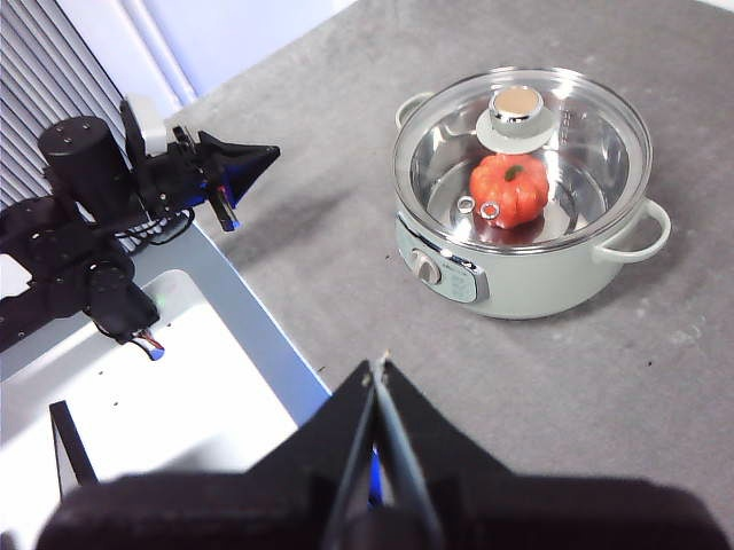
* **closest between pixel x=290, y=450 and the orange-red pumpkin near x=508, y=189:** pixel x=290, y=450
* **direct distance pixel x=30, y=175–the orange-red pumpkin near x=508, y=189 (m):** 1.39
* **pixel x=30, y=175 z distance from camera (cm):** 140
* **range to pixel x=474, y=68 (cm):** 78
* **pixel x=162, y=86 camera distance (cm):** 144
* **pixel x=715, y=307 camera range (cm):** 52
